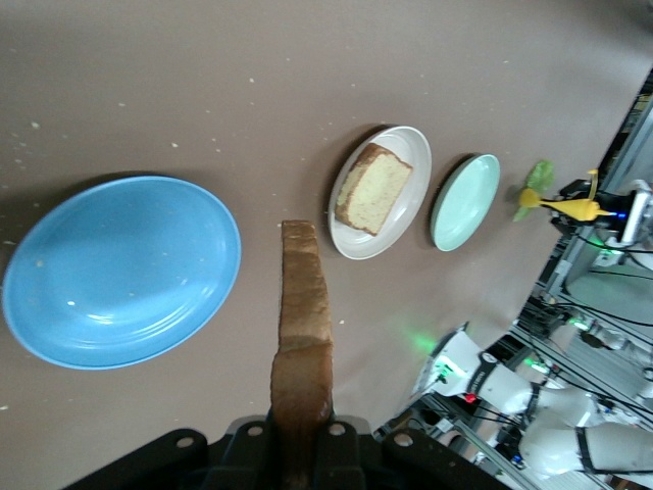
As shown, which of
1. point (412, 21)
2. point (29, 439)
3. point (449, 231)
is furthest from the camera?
point (449, 231)

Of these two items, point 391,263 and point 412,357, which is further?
point 412,357

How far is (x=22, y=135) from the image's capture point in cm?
26.6

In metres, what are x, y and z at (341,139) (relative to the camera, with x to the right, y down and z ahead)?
(0.013, -0.131, 0.470)

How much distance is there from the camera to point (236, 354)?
0.530 m

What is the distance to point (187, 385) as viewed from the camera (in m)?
0.493

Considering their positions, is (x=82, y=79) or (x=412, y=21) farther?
(x=412, y=21)

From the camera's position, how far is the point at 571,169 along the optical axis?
1.187 m

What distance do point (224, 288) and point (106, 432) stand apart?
21.5 cm

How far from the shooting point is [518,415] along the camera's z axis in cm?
105.7

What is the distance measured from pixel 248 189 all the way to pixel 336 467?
353 millimetres

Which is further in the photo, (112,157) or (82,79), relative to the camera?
(112,157)

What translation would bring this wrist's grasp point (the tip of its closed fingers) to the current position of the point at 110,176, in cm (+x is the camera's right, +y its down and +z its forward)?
(-16.6, -12.1, 15.1)

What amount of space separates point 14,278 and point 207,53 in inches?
8.92

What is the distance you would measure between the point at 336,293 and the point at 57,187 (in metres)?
0.411

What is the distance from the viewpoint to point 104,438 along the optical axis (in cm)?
44.2

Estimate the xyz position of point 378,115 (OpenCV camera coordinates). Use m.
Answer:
(0.060, -0.167, 0.493)

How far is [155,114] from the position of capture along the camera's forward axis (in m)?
0.316

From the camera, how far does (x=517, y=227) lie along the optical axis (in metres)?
1.092

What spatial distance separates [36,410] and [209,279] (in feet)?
0.651

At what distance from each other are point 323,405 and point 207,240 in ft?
1.030

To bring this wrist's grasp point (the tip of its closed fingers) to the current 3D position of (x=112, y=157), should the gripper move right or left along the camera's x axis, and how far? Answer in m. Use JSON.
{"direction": "left", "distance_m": 0.161}

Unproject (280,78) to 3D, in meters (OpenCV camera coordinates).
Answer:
(-0.048, -0.164, 0.377)

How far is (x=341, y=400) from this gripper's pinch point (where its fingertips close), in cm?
72.3

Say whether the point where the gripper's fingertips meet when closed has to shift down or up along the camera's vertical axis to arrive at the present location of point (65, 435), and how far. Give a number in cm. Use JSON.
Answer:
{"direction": "down", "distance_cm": 13.0}

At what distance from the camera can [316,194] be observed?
0.488 m

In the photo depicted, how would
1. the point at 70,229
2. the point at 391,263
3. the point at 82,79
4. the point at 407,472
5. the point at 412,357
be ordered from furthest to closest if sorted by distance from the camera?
1. the point at 412,357
2. the point at 391,263
3. the point at 70,229
4. the point at 82,79
5. the point at 407,472
